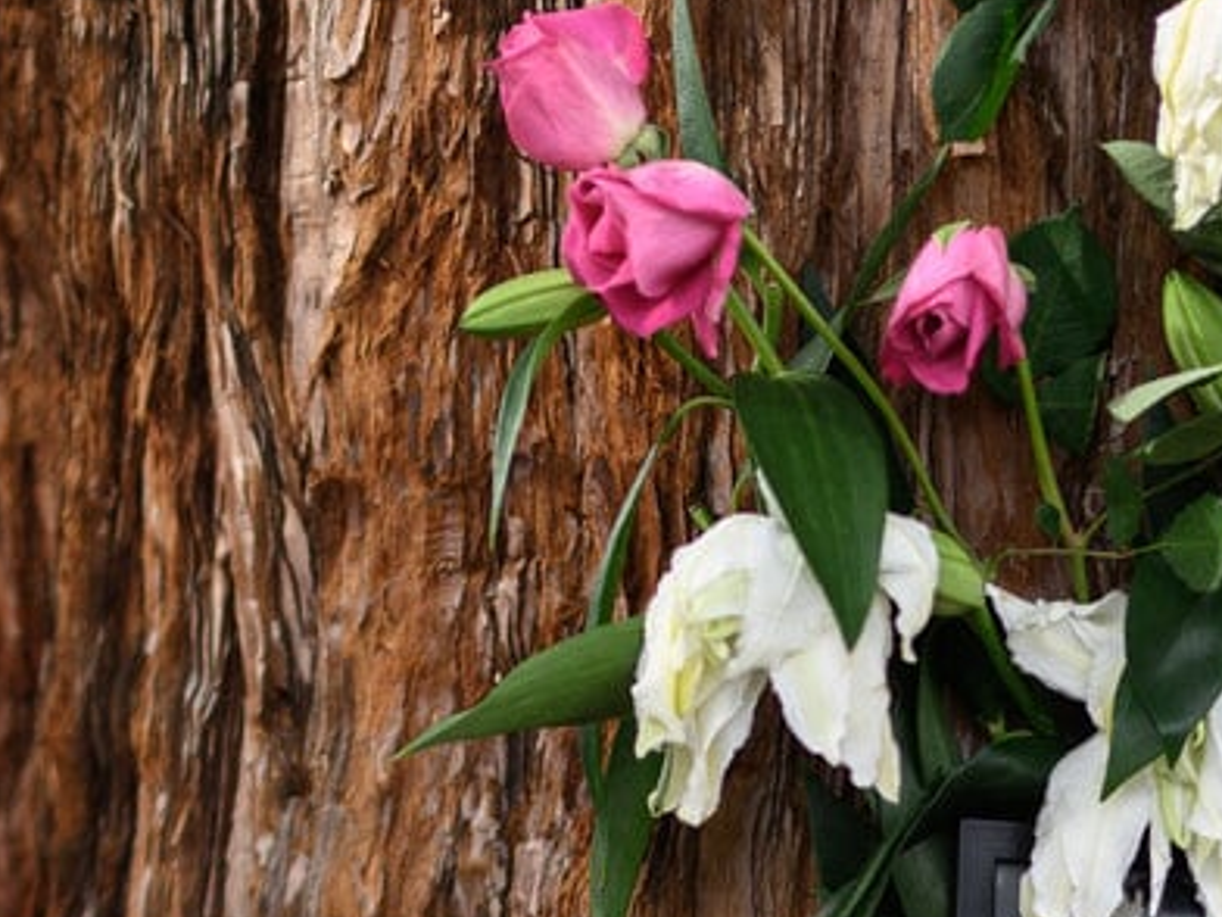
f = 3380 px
The camera is separated from the white lily seen at (x=1179, y=793) by 95.3 cm.
The depth of the green stem seen at (x=858, y=382) is 100.3 cm.
Between the point at (x=353, y=684) and the point at (x=833, y=444), the lens is nearest to the point at (x=833, y=444).
The point at (x=76, y=513) lies at roughly 128.7 cm from the camera.
